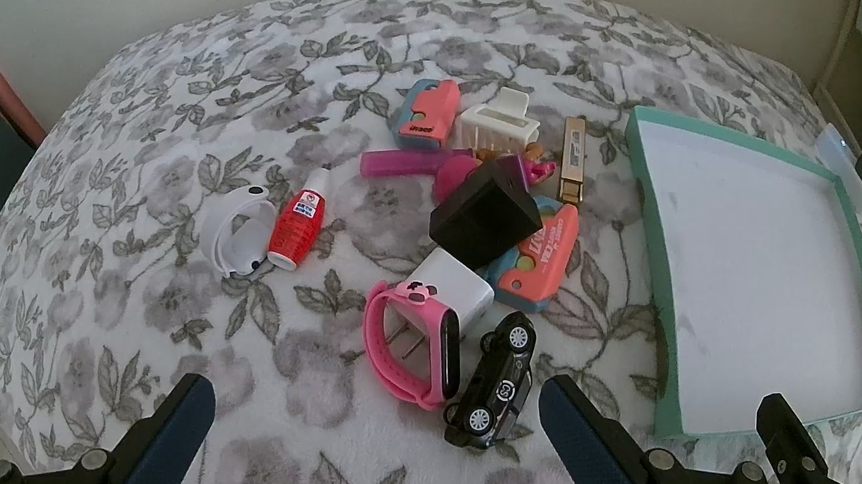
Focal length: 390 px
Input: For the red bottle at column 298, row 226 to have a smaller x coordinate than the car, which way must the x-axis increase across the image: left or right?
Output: Right.
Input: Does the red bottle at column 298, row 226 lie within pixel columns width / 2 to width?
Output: No.
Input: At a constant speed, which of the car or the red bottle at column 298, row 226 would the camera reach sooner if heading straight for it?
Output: The car.
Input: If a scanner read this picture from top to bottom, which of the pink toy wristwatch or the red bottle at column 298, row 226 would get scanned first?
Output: The red bottle.
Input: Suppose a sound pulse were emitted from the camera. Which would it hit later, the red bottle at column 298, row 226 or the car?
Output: The red bottle.
